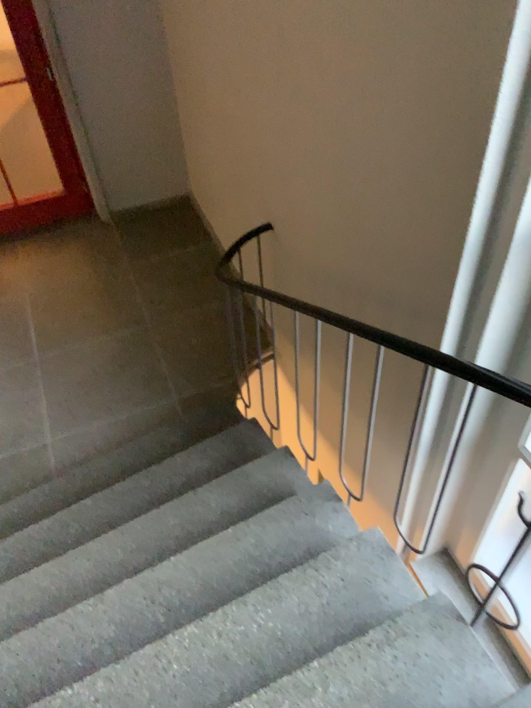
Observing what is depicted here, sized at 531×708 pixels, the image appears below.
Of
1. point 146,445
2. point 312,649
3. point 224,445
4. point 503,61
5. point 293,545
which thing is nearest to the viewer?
point 503,61

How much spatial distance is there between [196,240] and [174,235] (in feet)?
0.63

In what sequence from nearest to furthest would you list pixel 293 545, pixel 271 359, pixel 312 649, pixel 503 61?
pixel 503 61 → pixel 312 649 → pixel 293 545 → pixel 271 359

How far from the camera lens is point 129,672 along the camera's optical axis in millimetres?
1754

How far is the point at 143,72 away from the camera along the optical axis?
162 inches

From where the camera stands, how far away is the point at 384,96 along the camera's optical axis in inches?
64.1

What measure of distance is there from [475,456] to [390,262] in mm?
794

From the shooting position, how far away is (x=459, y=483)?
2.26 m

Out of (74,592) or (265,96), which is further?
(265,96)

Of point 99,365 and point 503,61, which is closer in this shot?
point 503,61

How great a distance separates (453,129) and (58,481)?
2.48 meters

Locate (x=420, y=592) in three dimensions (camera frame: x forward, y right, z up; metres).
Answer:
(1.90, 0.50, -0.79)

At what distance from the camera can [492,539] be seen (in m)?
2.56

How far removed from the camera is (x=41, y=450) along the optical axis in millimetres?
3219

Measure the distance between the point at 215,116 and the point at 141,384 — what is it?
1641 mm

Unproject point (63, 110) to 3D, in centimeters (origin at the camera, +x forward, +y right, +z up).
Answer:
(422, -143, 168)

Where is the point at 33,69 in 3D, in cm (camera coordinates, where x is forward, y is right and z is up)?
(399, -156, 187)

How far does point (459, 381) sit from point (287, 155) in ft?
4.00

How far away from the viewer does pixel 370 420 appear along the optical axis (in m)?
2.43

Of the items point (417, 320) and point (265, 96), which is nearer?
point (417, 320)

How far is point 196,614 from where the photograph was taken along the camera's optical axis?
2.01m

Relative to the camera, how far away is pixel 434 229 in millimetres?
1606

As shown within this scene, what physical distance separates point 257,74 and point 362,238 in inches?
40.0
